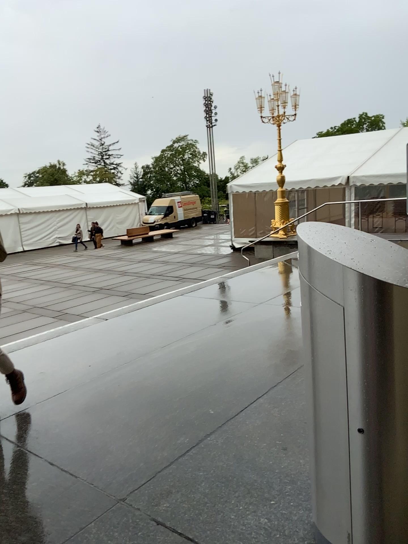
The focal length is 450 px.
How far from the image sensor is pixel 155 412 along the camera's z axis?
119 inches

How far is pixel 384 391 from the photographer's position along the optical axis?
4.81ft

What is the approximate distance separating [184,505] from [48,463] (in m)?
0.90

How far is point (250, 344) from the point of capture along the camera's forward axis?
13.6ft

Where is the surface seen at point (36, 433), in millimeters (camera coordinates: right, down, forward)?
(-1075, 1039, 2879)

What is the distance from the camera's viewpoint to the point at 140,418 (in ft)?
9.73

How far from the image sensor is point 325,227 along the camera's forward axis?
1.80 meters

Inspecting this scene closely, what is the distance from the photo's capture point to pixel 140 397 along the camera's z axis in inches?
129

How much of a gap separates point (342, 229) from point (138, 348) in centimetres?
278

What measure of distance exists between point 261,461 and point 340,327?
4.03ft

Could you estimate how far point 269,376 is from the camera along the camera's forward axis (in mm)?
3455

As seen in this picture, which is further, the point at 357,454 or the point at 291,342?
the point at 291,342

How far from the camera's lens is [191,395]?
128 inches

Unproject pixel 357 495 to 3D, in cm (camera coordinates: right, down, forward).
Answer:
(53, 78, 157)

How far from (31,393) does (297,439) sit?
2.01 metres

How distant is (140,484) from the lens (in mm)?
2289

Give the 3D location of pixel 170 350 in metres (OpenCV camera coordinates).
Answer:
(-0.32, 0.73, 4.12)

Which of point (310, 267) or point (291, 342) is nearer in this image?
point (310, 267)

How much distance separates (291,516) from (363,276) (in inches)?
47.5

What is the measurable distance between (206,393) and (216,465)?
0.88 meters
